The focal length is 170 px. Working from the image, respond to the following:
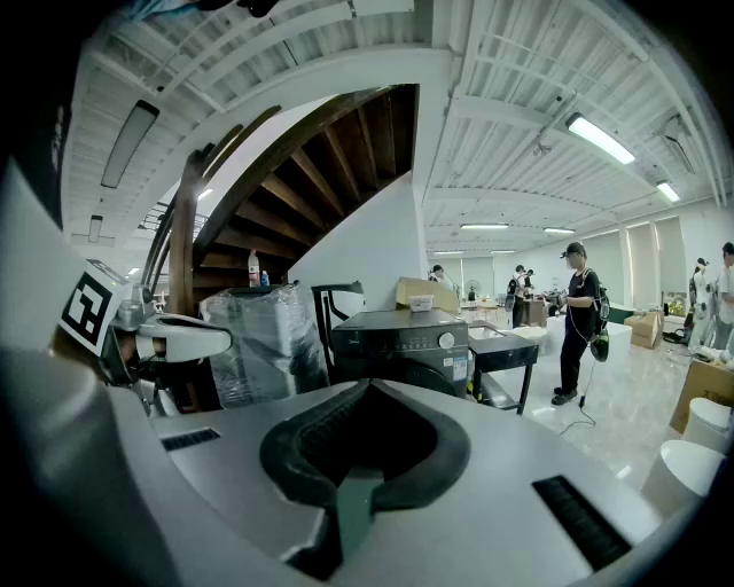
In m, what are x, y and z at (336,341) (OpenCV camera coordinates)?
(-0.146, 0.206, 0.750)

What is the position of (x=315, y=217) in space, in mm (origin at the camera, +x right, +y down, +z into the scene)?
(-588, -856, 1770)

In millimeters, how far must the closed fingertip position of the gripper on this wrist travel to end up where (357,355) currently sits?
657

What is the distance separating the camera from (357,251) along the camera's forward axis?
6.891ft

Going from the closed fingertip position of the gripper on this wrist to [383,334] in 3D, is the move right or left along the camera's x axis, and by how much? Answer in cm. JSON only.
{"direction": "right", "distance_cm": 6.6}

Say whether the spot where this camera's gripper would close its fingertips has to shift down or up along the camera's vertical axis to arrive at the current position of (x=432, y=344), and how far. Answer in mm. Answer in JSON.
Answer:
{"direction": "down", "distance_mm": 150}

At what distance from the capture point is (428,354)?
0.672 metres

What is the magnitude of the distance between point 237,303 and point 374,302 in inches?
60.59

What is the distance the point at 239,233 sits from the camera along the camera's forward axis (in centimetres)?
122.7

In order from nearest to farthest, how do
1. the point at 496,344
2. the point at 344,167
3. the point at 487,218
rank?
the point at 496,344, the point at 344,167, the point at 487,218

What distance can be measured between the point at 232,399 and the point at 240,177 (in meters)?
1.444

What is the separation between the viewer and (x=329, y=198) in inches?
63.38

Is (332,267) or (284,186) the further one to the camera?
(332,267)

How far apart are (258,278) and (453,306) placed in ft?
4.907

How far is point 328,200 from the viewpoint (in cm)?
161.0

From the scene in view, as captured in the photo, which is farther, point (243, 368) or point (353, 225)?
point (353, 225)

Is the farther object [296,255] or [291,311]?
[296,255]

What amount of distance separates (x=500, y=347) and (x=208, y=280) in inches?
99.59

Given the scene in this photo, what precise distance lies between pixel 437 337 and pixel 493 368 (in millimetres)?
712

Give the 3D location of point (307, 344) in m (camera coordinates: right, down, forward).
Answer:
(-0.389, 0.315, 1.042)

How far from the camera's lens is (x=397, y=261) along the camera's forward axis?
6.888 feet

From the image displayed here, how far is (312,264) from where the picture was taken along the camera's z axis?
2.153 metres

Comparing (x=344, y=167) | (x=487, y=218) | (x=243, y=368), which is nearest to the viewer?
(x=243, y=368)

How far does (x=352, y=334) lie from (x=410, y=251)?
1640mm

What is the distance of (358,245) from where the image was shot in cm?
209.5

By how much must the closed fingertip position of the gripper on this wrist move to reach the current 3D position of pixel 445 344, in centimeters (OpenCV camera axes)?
(31.3, 14.6, 54.3)

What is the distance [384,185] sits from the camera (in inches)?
76.76
